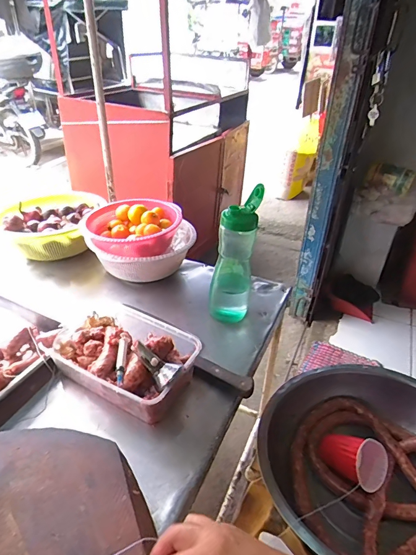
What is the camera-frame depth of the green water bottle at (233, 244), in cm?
76.8
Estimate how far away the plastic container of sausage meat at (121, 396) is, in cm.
64.8
